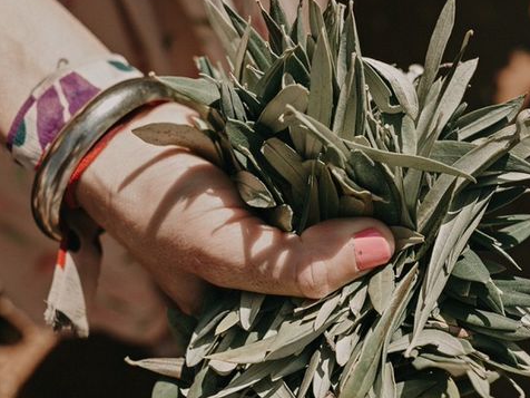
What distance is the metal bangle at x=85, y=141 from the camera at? about 47.8 cm
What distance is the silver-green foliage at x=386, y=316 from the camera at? about 44.7 cm
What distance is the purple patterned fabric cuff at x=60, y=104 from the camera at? about 48.1 cm
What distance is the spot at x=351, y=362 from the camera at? about 44.8 cm
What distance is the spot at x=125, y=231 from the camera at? about 48.3 cm
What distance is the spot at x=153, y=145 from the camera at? about 47.7 cm
